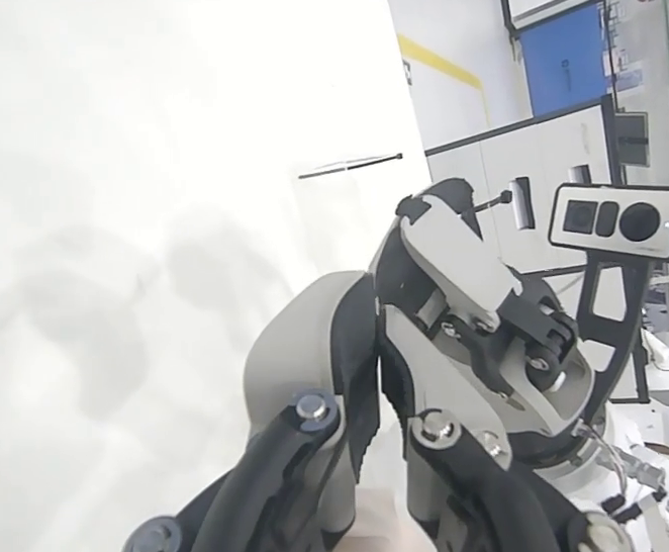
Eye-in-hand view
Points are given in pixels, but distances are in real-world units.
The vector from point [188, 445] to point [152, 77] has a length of 18 centimeters.
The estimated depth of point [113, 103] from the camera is 22 centimeters.
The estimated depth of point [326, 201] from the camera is 35 centimeters.
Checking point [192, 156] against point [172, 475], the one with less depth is point [172, 475].
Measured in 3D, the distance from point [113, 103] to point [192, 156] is 4 centimeters.
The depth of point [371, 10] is 47 centimeters.
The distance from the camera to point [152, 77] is 24 centimeters.
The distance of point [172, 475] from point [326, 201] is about 22 centimeters.
